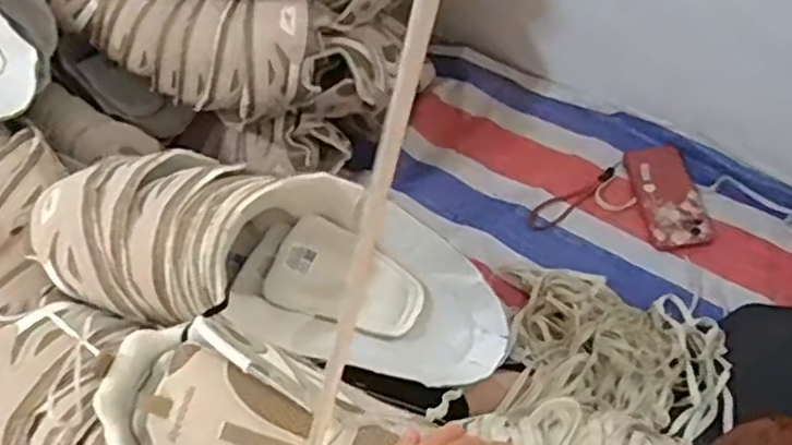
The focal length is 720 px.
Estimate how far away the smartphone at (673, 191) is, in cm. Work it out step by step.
Opposite edges: (647, 147), (686, 247)
True size across the view ≈ 14.3 cm
Size in the image = √((686 − 647)² + (247 − 147)²) = 107 px
Distance from the camera = focal length × true size / size in the image = 720 × 14.3 / 107 = 96.2 cm
